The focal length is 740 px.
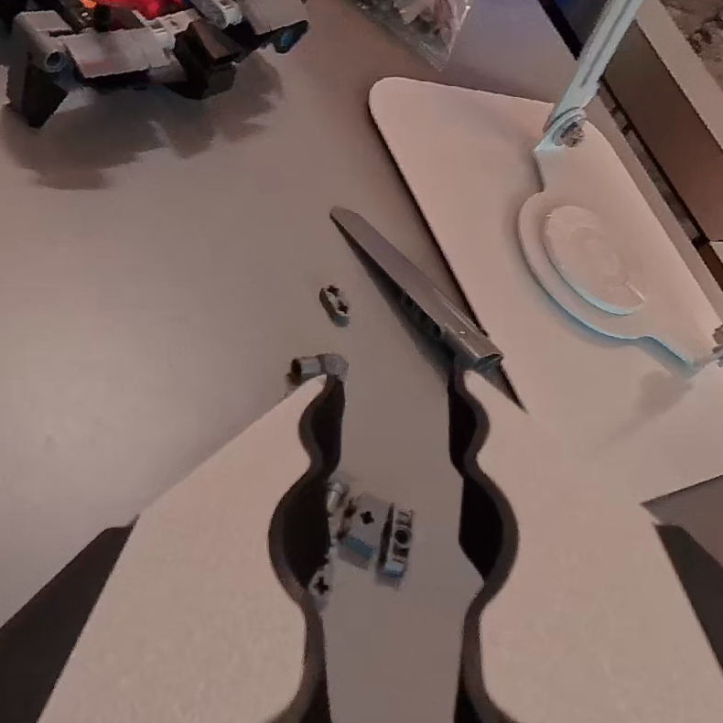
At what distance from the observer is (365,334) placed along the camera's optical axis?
27.0 cm

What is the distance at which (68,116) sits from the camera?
26.5cm

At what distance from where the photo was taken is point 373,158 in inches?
13.03

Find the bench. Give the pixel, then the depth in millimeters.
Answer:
[50,332], 215 millimeters

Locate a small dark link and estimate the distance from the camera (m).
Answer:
(333, 302), 0.266 m

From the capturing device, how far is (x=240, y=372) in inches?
9.29

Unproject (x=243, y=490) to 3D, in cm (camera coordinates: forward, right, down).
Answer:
(9.9, -1.6, 1.8)

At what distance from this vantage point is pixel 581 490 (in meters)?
0.10

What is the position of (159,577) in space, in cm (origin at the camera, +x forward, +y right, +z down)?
(8.4, -2.3, 2.6)

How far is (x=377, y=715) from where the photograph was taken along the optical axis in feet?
0.62

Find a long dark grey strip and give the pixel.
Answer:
(421, 295)

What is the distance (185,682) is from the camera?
0.232ft

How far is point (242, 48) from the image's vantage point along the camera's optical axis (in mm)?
293
